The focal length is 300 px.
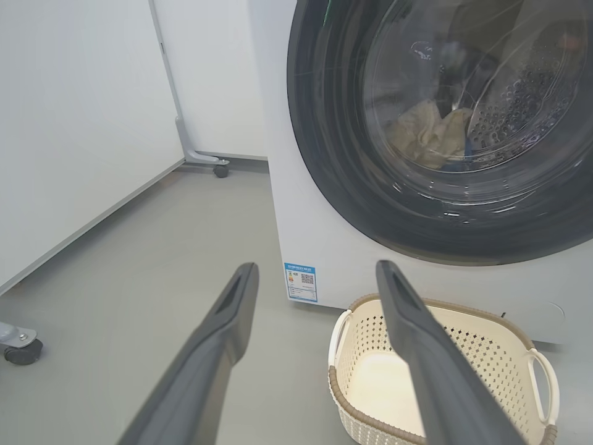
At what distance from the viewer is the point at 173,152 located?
1.170m

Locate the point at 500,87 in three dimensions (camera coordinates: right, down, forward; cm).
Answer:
(26.9, -17.9, 38.6)

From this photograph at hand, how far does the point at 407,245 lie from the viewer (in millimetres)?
460

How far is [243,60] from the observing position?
96.1cm

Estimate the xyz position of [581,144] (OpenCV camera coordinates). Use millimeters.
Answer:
(359, -99, 354)

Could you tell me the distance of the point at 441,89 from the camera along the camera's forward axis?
0.413 meters

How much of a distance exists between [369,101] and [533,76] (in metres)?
0.206

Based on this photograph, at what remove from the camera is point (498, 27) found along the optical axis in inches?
13.66

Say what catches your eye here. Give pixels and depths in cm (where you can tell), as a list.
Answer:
- basket [490, 351]: 42.3 cm
- washing machine door [349, 185]: 45.3 cm
- white wall panel [27, 123]

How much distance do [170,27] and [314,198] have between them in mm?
841

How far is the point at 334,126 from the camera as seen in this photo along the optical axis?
0.429 m

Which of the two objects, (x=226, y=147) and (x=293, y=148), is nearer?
(x=293, y=148)

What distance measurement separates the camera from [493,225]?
15.97 inches

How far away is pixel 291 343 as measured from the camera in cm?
57.1

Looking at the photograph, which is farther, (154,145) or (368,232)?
(154,145)

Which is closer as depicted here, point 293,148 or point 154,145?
point 293,148

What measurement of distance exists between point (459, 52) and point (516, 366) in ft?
1.399

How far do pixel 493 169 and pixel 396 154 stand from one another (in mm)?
144
